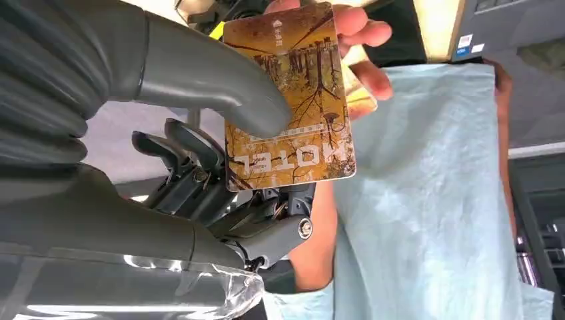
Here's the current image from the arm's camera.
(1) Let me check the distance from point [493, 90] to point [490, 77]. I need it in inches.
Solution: 0.8
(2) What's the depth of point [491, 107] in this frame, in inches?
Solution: 17.5
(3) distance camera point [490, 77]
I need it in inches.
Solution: 17.7
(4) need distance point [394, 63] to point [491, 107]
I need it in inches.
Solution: 6.5
